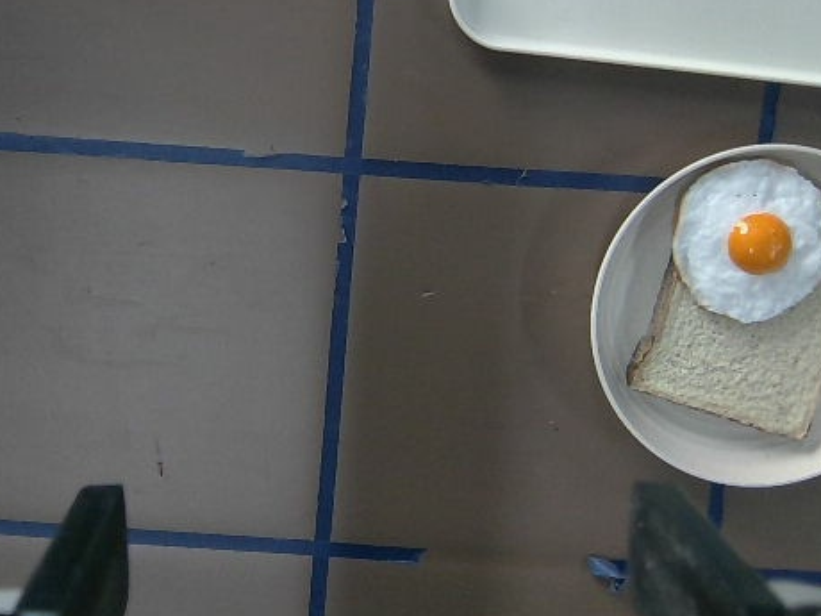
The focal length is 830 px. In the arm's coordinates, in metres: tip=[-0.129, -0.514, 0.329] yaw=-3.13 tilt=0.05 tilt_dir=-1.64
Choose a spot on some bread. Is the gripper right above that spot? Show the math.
Bread: pixel (759, 374)
Where the gripper would land: (329, 270)
Gap right in the image ≈ 0.248 m
Gap up in the image ≈ -0.063 m
Image right, in the arm's axes = (cos(yaw), sin(yaw)) = (cos(-3.13), sin(-3.13)) = (-1.000, -0.012)
Image up, in the arm's axes = (-sin(yaw), cos(yaw)) = (0.012, -1.000)
Move = gap right · image right + gap up · image up = 0.248 · (-1.000, -0.012) + (-0.063) · (0.012, -1.000) = (-0.249, 0.060) m
New position = tip + move = (-0.129, -0.514) + (-0.249, 0.060) = (-0.378, -0.454) m
Length of the move = √((-0.249)² + 0.060²) = 0.256 m
Lined up (within 0.02 m)? 0.256 ≥ 0.02, so no
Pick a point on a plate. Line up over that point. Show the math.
Plate: pixel (713, 447)
Where the gripper would land: (329, 270)
Gap right in the image ≈ 0.224 m
Gap up in the image ≈ -0.108 m
Image right, in the arm's axes = (cos(yaw), sin(yaw)) = (cos(-3.13), sin(-3.13)) = (-1.000, -0.012)
Image up, in the arm's axes = (-sin(yaw), cos(yaw)) = (0.012, -1.000)
Move = gap right · image right + gap up · image up = 0.224 · (-1.000, -0.012) + (-0.108) · (0.012, -1.000) = (-0.225, 0.105) m
New position = tip + move = (-0.129, -0.514) + (-0.225, 0.105) = (-0.354, -0.409) m
Length of the move = √((-0.225)² + 0.105²) = 0.248 m
Lined up before moving (within 0.02 m)? 0.248 ≥ 0.02, so no
